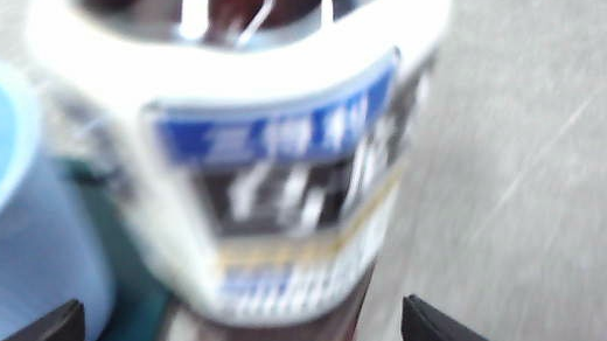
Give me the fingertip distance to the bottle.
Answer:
~8 cm
